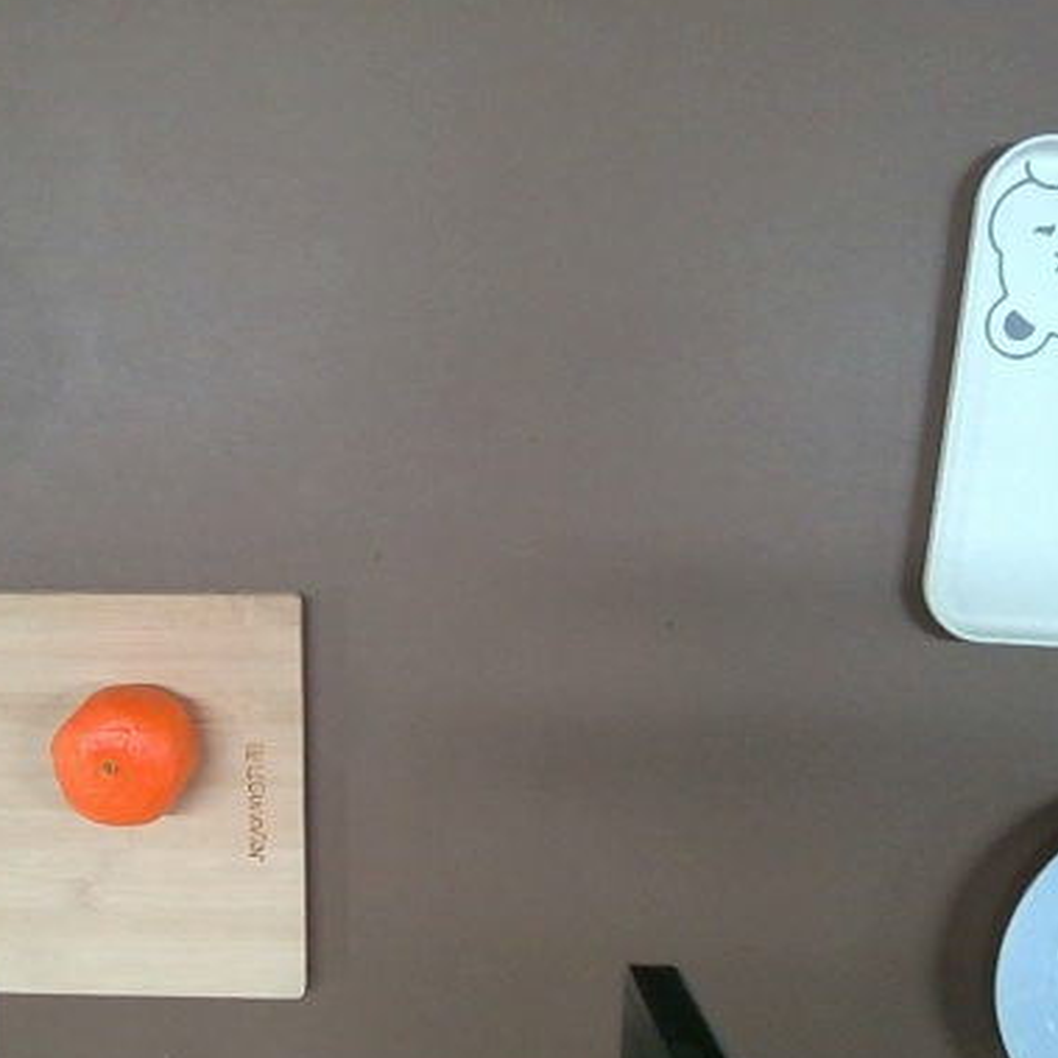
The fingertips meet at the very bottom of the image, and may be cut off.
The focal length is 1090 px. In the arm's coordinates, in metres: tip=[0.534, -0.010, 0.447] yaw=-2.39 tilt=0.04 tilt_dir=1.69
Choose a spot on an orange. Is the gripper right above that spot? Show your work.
Orange: at (127, 749)
Going straight down, the gripper lands at: (377, 628)
Offset right in the image: about -0.126 m
Offset up in the image: about -0.052 m
Image right, in the arm's axes = (cos(yaw), sin(yaw)) = (cos(-2.39), sin(-2.39)) = (-0.731, -0.683)
Image up, in the arm's axes = (-sin(yaw), cos(yaw)) = (0.683, -0.731)
Move = offset right * image right + offset up * image up = -0.126 * (-0.731, -0.683) + (-0.052) * (0.683, -0.731) = (0.057, 0.124) m
New position = tip + move = (0.534, -0.010) + (0.057, 0.124) = (0.591, 0.114) m
Distance to move = sqrt(0.057^2 + 0.124^2) = 0.136 m
Lined up (within 0.02 m)? 0.136 >= 0.02, so no
